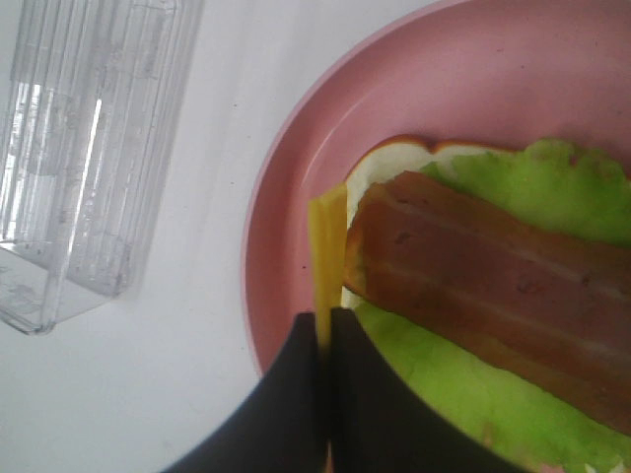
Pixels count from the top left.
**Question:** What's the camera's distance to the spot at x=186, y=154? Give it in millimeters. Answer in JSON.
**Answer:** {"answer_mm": 262}

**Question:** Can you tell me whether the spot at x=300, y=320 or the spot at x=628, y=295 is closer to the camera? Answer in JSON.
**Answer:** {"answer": "spot at x=300, y=320"}

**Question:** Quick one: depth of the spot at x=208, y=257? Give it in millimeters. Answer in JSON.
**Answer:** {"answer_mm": 258}

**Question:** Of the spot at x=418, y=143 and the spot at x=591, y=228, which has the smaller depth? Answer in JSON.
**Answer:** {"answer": "spot at x=591, y=228"}

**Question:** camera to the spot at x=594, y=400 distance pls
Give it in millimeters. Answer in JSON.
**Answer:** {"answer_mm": 164}

